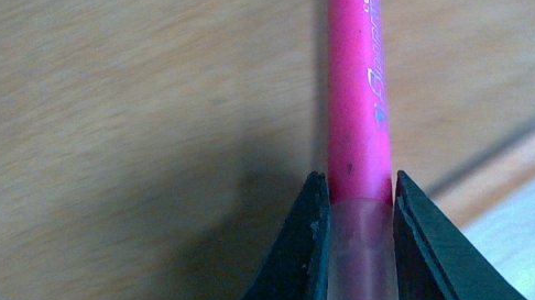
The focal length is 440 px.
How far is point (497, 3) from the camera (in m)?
0.164
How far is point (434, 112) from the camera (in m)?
0.138
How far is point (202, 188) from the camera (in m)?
0.124
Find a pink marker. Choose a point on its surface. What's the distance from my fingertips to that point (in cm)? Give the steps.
Where the fingertips would meet: pixel (354, 185), depth ≈ 10.2 cm
Pink marker: pixel (358, 108), depth ≈ 10.8 cm
Ahead = object depth − fingertip depth = 10.8 − 10.2 = 0.6 cm
Right of the fingertips ≈ 0.2 cm
Down from the fingertips ≈ -1.8 cm
Straight-line distance = √(ahead² + right² + down²) = √(0.6² + 0.2² + (-1.8)²) = 1.9 cm
